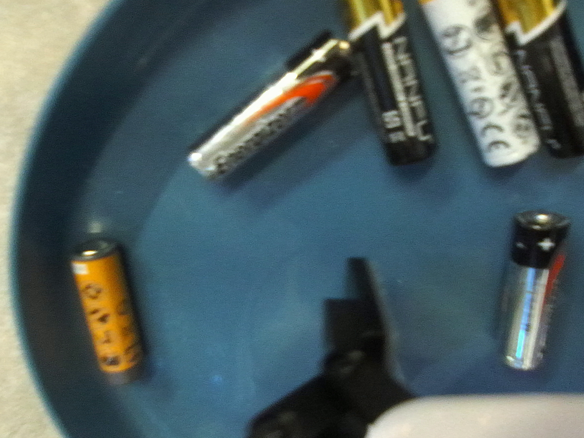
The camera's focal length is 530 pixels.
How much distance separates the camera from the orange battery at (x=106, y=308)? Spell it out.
Sixteen centimetres
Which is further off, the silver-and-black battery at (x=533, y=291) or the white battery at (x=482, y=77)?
The silver-and-black battery
